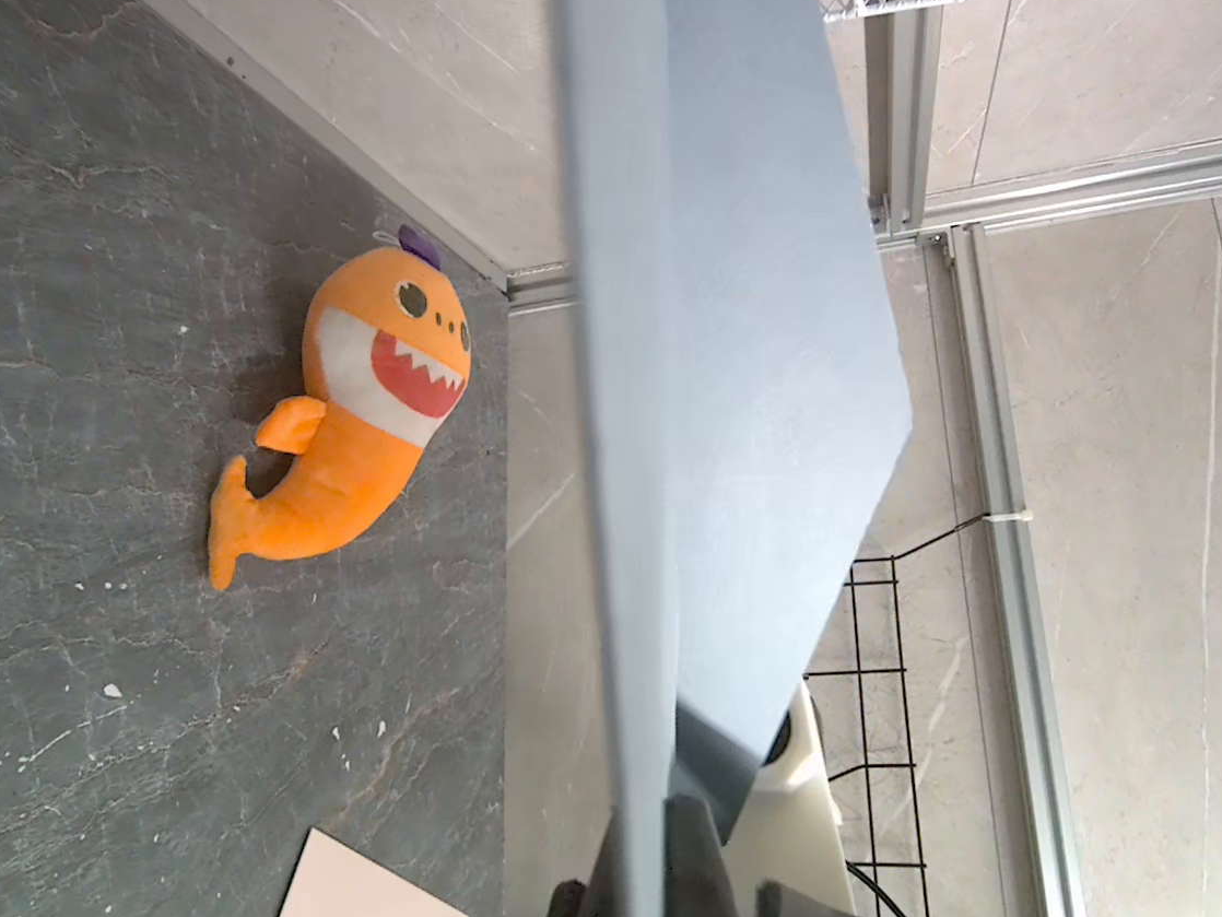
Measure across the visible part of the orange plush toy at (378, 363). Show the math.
Real size ≈ 21.7 cm
Edge pixels: (276, 559), (437, 250)
Size in the image = √((437 - 276)² + (559 - 250)²) = 348 px
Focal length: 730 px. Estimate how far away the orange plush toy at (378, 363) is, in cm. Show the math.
Depth = focal length × real size / size in the image = 730 × 21.7 / 348 = 45.5 cm
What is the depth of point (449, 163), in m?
0.63
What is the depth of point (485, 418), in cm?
73.1
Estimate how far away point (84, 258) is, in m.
0.36
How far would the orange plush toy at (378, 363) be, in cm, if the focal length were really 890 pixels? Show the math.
Depth = focal length × real size / size in the image = 890 × 21.7 / 348 = 55.5 cm
